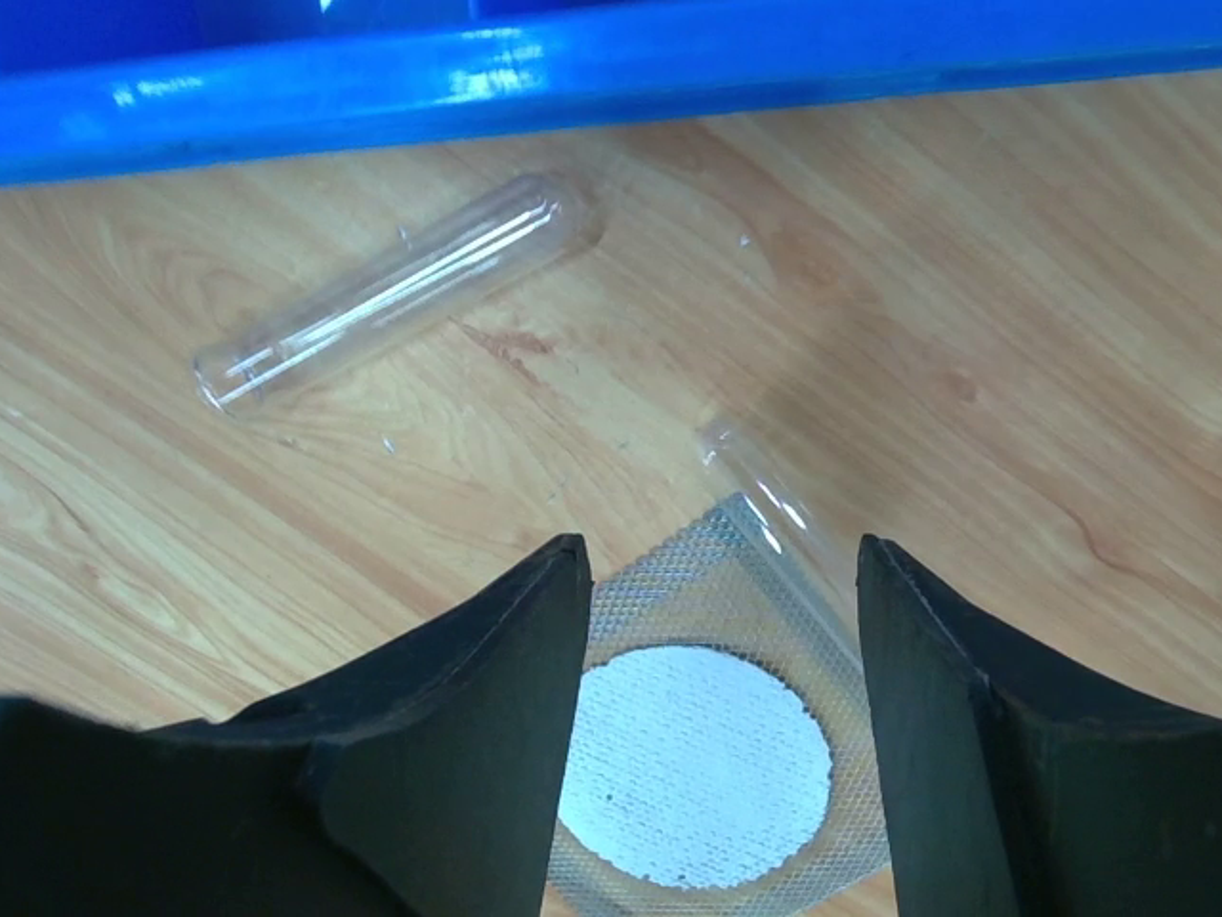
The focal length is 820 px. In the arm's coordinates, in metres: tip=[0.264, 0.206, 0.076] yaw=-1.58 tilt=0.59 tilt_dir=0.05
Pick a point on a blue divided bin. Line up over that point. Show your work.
Blue divided bin: at (75, 86)
Spot straight below the gripper: (712, 454)
Gap right in the picture: about -0.078 m
Gap up in the picture: about 0.076 m
Picture right, in the arm's axes = (cos(yaw), sin(yaw)) = (cos(-1.58), sin(-1.58)) = (-0.009, -1.000)
Picture up, in the arm's axes = (-sin(yaw), cos(yaw)) = (1.000, -0.009)
Move = gap right * picture right + gap up * picture up = -0.078 * (-0.009, -1.000) + 0.076 * (1.000, -0.009) = (0.077, 0.077) m
New position = tip + move = (0.264, 0.206) + (0.077, 0.077) = (0.341, 0.283) m
Length of the move = sqrt(0.077^2 + 0.077^2) = 0.109 m
Lined up before moving (within 0.02 m)? 0.109 >= 0.02, so no
